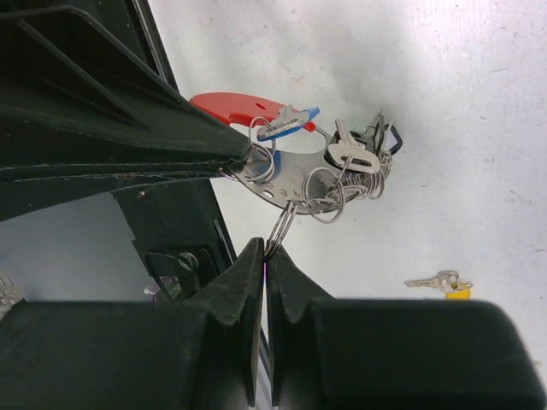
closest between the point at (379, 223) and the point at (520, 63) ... The point at (520, 63)
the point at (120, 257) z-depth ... 50.8 centimetres
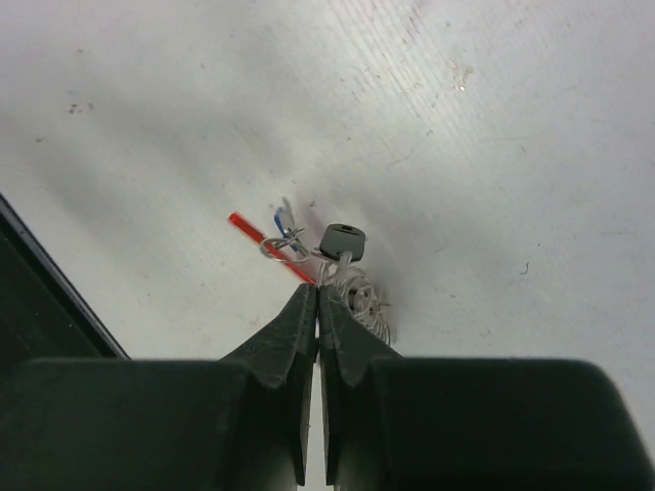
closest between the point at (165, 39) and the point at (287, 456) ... The point at (287, 456)
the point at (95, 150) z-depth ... 31.4 centimetres
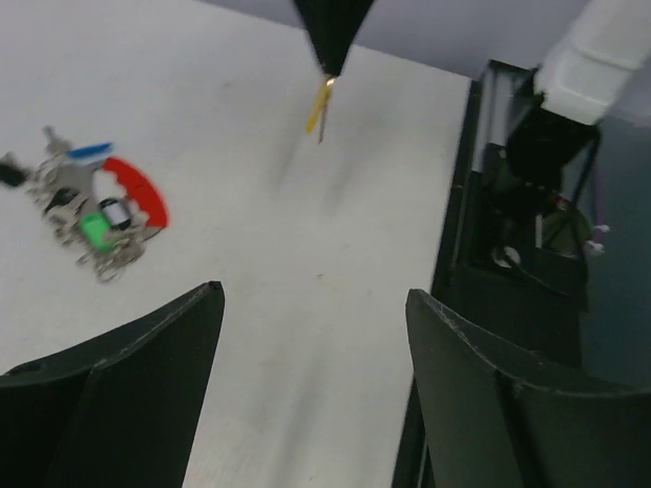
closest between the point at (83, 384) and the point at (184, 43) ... The point at (83, 384)
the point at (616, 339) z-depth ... 40.2 centimetres
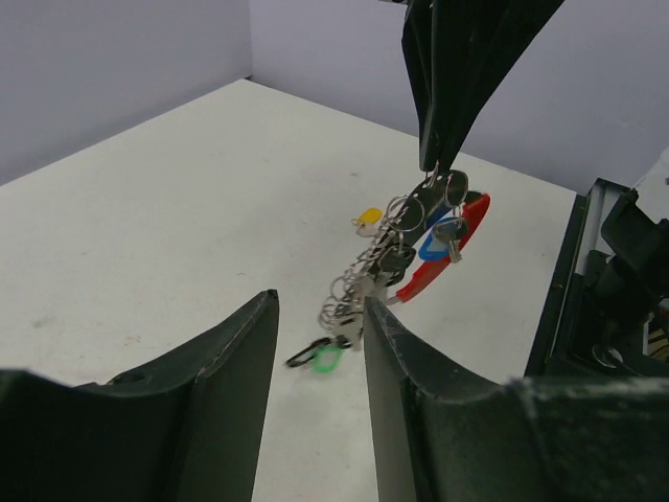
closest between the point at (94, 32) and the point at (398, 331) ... The point at (398, 331)
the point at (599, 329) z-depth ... 45.2 centimetres
